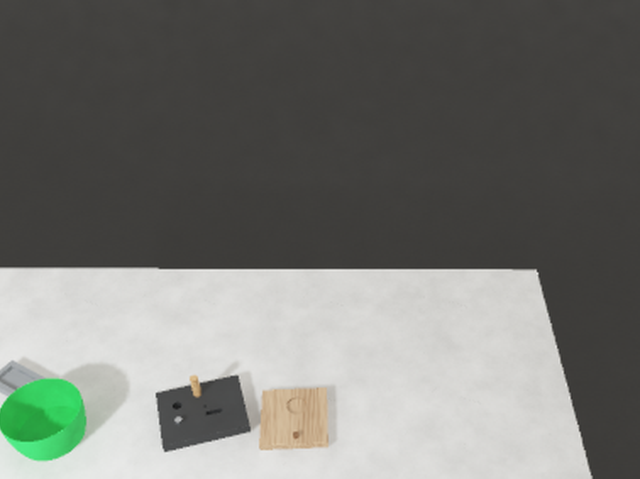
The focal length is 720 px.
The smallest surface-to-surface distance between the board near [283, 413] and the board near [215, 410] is 0.6 inches.
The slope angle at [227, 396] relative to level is 0 degrees.
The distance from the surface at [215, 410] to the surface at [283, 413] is 4.3 inches.
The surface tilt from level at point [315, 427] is 0 degrees.
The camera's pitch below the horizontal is 39 degrees.
